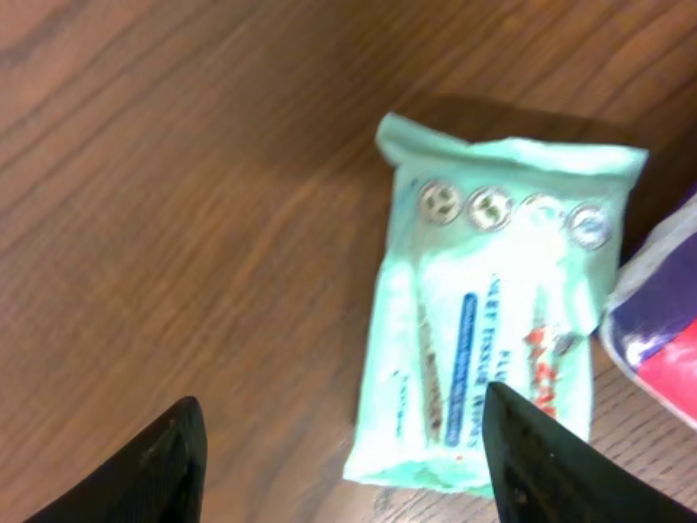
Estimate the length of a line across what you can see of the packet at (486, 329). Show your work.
Physical span ≈ 12.1 cm
Edges: (464, 490), (513, 138)
Span in pixels = √((513 − 464)² + (490 − 138)²) = 355 px
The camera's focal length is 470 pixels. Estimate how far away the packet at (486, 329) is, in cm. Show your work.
Distance = focal length × physical span ÷ span in pixels = 470 × 12.1 ÷ 355 = 16.0 cm
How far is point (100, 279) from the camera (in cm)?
21.3
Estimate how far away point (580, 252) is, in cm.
14.3
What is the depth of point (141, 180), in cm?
20.6
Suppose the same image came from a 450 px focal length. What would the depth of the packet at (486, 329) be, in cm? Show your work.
Distance = focal length × physical span ÷ span in pixels = 450 × 12.1 ÷ 355 = 15.3 cm
